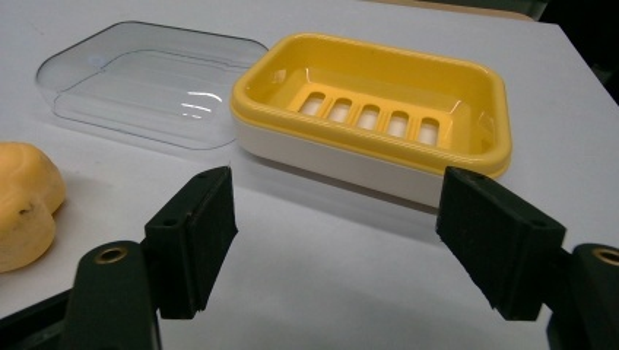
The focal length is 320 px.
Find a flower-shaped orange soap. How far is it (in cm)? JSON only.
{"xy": [21, 204], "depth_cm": 11.3}
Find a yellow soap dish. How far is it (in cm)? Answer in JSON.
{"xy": [380, 110], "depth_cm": 19.2}
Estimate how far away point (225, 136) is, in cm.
18.4
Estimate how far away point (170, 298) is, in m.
0.068
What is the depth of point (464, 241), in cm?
8.4
